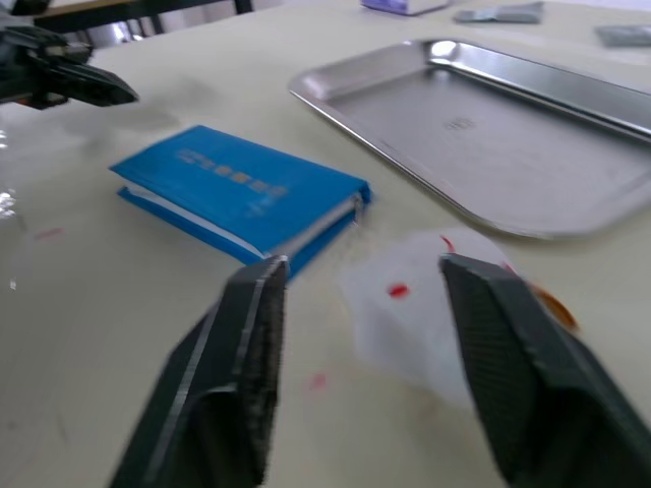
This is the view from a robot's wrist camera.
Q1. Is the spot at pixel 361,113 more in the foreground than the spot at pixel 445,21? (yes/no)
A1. Yes

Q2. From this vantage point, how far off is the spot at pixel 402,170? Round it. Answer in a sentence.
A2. I'd estimate 27 centimeters.

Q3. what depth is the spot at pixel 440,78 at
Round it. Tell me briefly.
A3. Estimated at 41 centimeters.

